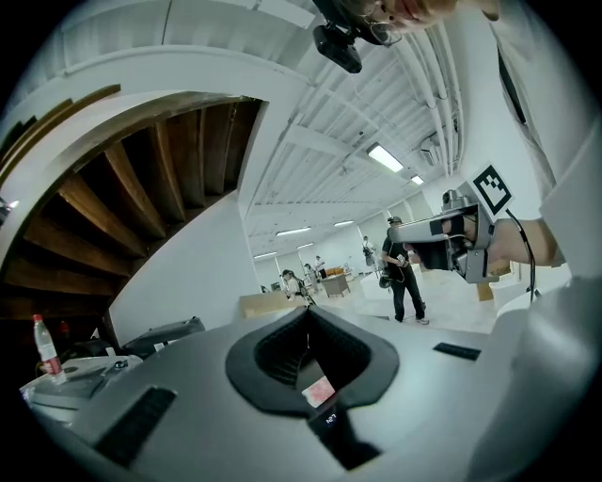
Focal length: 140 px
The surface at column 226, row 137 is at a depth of 0.9 m.
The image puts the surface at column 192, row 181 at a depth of 1.0 m.
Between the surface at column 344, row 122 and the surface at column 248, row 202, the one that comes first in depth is the surface at column 344, row 122.
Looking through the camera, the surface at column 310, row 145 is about 1.3 m away.
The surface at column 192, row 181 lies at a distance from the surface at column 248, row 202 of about 1.0 m.
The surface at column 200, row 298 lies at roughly 1.2 m from the camera.
